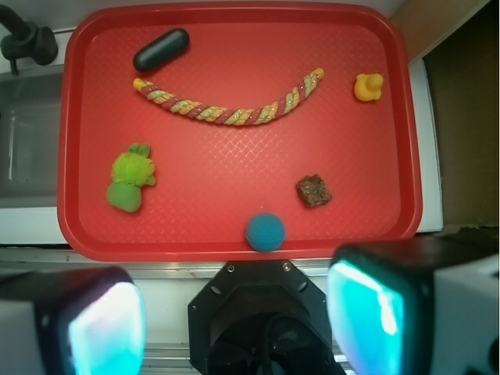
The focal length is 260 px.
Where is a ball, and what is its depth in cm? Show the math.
Location: (265, 233)
Opposite edges: (246, 232), (285, 232)
Apparent size = 285 − 246 = 39 px
Real size ≈ 4.1 cm
Depth = focal length × real size ÷ apparent size = 260 × 4.1 ÷ 39 = 27.3 cm
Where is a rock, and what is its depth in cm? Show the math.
Location: (315, 191)
Opposite edges: (305, 176), (320, 205)
Apparent size = √((320 − 305)² + (205 − 176)²) = 33 px
Real size ≈ 3.6 cm
Depth = focal length × real size ÷ apparent size = 260 × 3.6 ÷ 33 = 28.4 cm
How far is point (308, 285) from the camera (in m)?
0.264
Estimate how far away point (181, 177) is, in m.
0.296
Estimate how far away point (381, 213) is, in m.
0.292
